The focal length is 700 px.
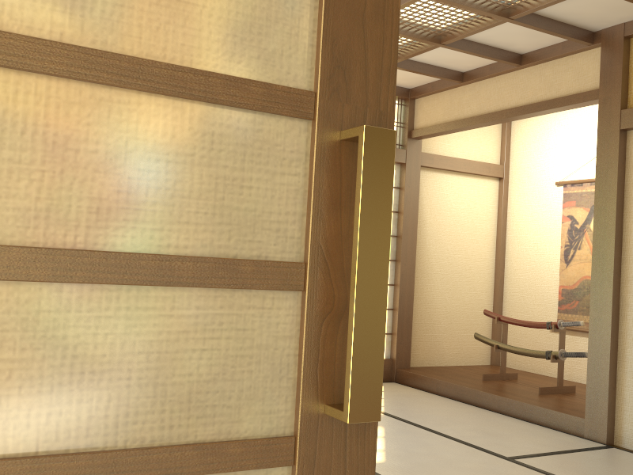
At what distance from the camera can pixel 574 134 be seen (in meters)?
7.15

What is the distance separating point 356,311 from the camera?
2.31 feet

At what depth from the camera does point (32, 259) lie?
600 mm

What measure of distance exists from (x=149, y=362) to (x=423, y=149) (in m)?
6.93

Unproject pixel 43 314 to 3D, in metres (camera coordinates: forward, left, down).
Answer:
(0.61, 0.24, 0.07)

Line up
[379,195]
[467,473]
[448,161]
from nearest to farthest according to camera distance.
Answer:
[379,195], [467,473], [448,161]

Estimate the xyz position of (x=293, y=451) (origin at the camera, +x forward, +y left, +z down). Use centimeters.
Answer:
(72, 2, 22)

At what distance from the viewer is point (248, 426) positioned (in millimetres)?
705

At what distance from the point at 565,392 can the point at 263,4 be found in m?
6.14

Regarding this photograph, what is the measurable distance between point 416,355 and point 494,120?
2.60 meters

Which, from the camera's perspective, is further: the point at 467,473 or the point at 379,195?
the point at 467,473

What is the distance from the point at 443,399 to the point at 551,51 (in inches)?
122

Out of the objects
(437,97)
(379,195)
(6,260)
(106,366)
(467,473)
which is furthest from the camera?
(437,97)

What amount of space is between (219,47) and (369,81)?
173 millimetres

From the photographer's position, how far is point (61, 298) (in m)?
0.62

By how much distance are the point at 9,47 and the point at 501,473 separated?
13.1 ft

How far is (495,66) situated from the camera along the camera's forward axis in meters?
6.15

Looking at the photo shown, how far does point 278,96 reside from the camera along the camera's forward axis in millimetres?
718

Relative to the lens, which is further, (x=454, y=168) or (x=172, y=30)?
(x=454, y=168)

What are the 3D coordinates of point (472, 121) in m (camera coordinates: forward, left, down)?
(6.40, -1.42, -1.06)

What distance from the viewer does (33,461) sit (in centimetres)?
60

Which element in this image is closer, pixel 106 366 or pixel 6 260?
pixel 6 260

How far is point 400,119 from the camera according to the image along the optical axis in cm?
726
